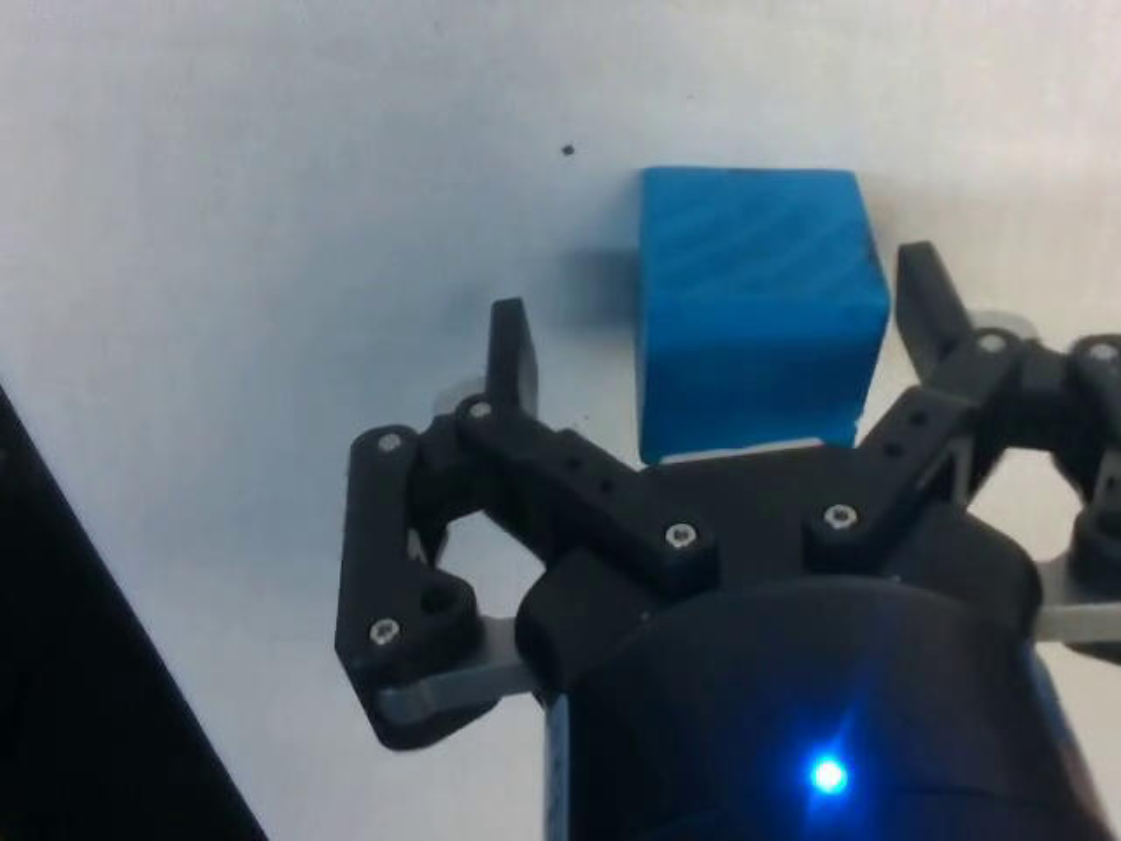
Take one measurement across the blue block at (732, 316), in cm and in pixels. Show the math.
True size ≈ 5.1 cm
Opposite edges: (638, 316), (887, 316)
Apparent size = 887 - 638 = 249 px
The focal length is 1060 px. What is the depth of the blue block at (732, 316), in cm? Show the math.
Distance from the camera = focal length * true size / apparent size = 1060 * 5.1 / 249 = 21.7 cm
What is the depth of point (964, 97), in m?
0.233
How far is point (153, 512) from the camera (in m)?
0.347
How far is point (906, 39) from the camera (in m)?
0.224
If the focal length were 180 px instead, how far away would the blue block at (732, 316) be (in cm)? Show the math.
Distance from the camera = focal length * true size / apparent size = 180 * 5.1 / 249 = 3.7 cm
